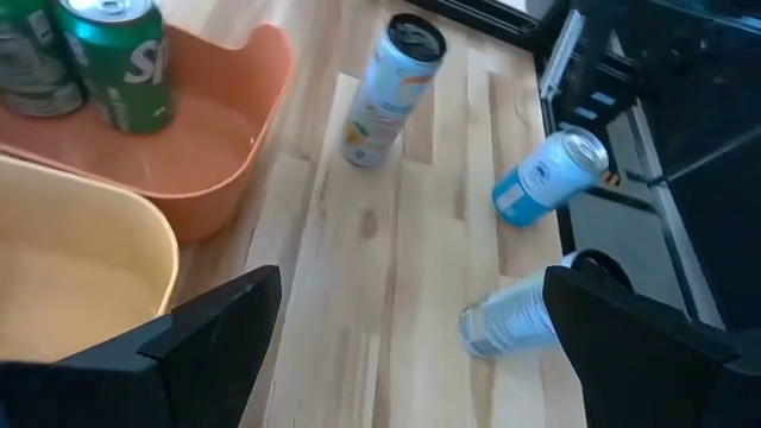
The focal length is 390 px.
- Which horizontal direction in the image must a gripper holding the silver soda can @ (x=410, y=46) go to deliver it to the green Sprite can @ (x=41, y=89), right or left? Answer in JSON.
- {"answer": "left"}
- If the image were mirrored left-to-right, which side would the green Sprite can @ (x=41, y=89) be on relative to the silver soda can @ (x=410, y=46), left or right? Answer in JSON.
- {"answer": "right"}
